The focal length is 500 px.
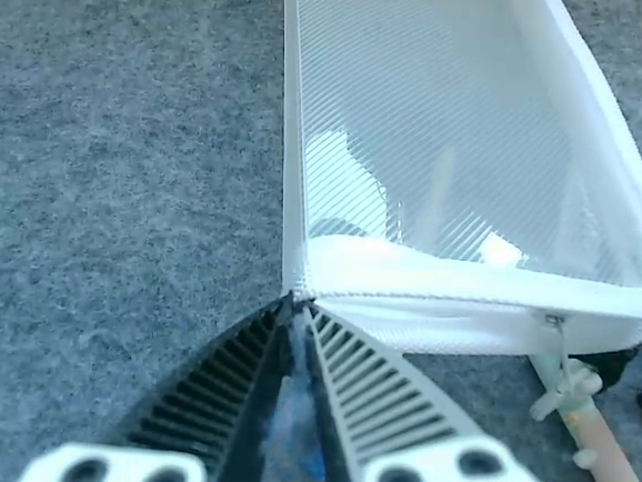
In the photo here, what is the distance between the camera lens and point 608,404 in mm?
182

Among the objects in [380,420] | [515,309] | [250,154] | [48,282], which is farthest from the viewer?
[250,154]

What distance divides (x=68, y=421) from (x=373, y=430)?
13.6 cm

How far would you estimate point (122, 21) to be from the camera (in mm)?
244

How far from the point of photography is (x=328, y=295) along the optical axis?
0.425 ft

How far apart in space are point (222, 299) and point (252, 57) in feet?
0.391

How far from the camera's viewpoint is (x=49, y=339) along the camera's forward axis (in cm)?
18.6

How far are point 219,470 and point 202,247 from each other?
0.435 ft

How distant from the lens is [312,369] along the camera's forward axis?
0.113 m

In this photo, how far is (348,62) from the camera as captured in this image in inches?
8.52

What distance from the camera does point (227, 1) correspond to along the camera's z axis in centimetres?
25.1

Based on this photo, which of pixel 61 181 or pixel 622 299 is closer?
pixel 622 299

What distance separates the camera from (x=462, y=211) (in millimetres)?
190

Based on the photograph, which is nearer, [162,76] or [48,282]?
[48,282]

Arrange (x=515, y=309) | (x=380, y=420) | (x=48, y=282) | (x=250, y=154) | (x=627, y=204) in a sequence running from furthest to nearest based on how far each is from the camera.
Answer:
(x=250, y=154) > (x=48, y=282) > (x=627, y=204) > (x=515, y=309) > (x=380, y=420)

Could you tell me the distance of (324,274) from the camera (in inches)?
5.22

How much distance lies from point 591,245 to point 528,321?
0.055 m

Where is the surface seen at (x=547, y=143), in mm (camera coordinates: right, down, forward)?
(90, -39, 202)

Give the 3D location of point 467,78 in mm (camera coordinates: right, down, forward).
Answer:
(63, -71, 219)

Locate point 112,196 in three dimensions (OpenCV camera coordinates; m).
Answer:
(-0.087, -0.019, 0.208)

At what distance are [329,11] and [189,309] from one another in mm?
149

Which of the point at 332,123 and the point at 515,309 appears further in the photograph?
the point at 332,123

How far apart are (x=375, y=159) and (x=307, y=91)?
0.042 meters
